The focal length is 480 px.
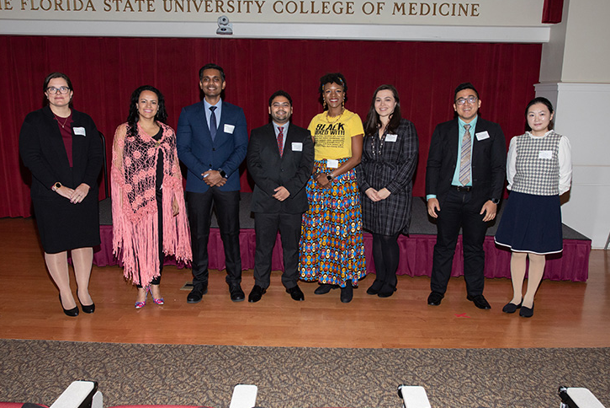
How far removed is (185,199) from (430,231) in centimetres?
209

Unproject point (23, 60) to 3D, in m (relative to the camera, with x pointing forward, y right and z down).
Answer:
(5.43, -3.26, -1.66)

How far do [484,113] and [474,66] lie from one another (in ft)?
1.79

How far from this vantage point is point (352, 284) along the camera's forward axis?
11.9 feet

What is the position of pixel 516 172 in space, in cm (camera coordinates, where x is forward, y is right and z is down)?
(331, 146, -22)

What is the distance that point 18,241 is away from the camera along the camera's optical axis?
16.3 ft

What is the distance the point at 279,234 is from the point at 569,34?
11.6 ft

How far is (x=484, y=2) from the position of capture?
199 inches

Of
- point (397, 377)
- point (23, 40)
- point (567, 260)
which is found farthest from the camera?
point (23, 40)

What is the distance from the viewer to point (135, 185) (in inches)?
124

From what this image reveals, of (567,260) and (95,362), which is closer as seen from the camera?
(95,362)

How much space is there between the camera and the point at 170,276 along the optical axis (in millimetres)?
4109

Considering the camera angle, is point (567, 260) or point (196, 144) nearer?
point (196, 144)

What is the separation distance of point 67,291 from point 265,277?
138 centimetres

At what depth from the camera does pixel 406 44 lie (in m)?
5.33

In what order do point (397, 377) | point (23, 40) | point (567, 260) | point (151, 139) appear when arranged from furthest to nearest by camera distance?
point (23, 40)
point (567, 260)
point (151, 139)
point (397, 377)

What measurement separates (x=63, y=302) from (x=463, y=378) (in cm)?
264

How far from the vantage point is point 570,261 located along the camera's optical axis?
161 inches

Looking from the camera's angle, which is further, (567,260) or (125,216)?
(567,260)

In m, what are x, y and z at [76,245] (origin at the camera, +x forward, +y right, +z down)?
(3.15, -1.52, 0.28)

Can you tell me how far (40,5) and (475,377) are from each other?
550 cm

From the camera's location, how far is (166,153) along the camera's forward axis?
3.21 meters

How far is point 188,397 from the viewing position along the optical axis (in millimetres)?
2406
